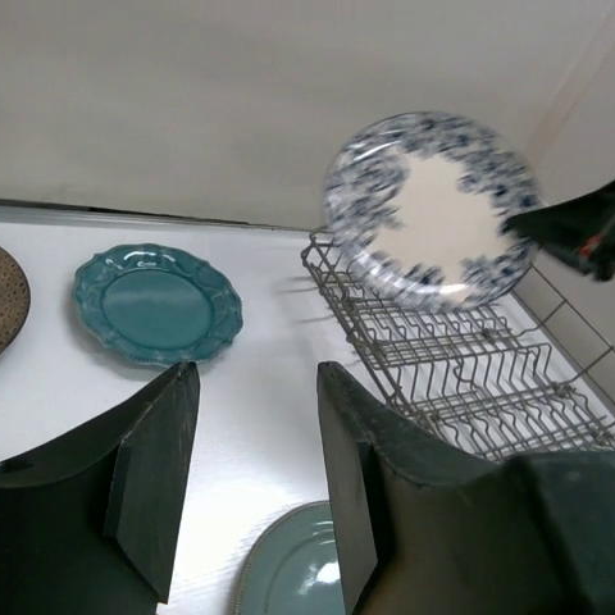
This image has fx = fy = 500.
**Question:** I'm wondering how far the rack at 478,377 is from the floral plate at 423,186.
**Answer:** 34.8 centimetres

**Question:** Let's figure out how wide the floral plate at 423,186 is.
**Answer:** 20.0 centimetres

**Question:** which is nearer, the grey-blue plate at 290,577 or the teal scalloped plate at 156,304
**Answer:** the grey-blue plate

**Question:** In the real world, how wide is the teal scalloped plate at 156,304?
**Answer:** 19.5 centimetres

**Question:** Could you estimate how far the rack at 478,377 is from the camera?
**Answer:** 73.4 centimetres

